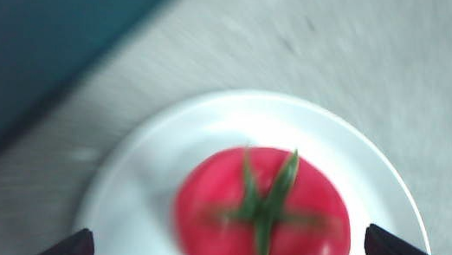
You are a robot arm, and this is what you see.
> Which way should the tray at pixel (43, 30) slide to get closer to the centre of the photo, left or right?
Right.
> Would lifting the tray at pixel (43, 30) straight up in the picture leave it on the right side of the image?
No.
